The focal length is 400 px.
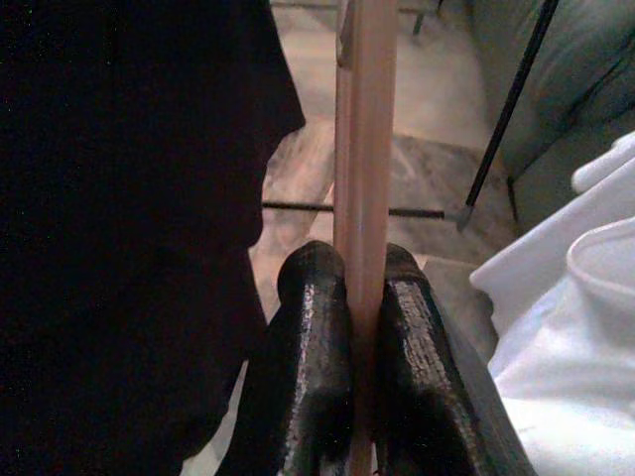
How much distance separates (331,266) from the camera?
77 mm

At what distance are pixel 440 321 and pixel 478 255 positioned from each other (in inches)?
34.42

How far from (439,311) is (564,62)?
715 millimetres

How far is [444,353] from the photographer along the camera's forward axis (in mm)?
61

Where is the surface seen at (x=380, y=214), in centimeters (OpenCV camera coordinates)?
(1.1, -0.3, 6.9)

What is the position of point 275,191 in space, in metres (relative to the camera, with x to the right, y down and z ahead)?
(-0.095, -0.091, 0.930)

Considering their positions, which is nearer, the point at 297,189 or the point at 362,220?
the point at 362,220

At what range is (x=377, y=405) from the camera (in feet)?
0.231

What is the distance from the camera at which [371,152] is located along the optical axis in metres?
0.068

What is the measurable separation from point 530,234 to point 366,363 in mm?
509

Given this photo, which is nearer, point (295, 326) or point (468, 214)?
point (295, 326)

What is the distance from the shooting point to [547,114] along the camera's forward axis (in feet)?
2.261

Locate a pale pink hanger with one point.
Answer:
(363,119)

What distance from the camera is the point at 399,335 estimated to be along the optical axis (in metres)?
0.064

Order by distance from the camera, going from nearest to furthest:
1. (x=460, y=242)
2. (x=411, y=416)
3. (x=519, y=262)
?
(x=411, y=416)
(x=519, y=262)
(x=460, y=242)

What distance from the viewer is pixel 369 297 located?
0.230 ft

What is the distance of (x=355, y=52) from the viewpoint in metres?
0.067
